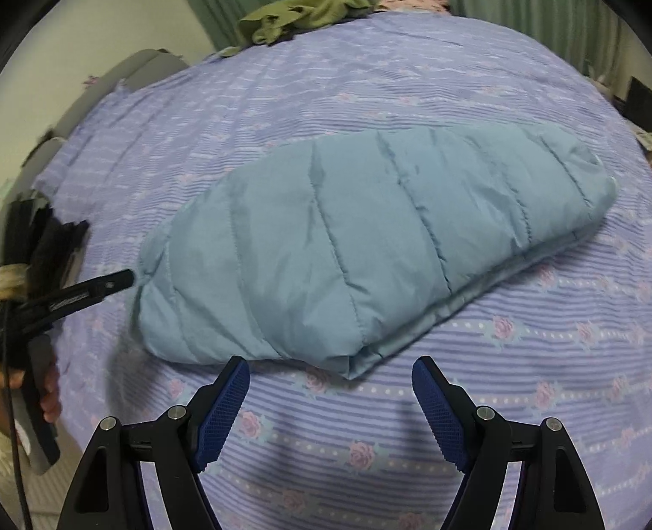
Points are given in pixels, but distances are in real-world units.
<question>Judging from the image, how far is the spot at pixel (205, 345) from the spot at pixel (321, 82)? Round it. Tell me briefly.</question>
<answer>About 44 cm apart.</answer>
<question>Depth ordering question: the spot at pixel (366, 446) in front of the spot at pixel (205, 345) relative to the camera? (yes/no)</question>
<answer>yes</answer>
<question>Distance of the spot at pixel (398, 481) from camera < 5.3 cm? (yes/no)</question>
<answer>no</answer>
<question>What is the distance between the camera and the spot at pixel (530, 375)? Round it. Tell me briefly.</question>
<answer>Roughly 14 cm from the viewpoint.</answer>
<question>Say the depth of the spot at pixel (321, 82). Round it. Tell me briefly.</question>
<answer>Approximately 38 cm.</answer>
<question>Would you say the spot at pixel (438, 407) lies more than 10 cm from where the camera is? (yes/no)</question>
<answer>no</answer>
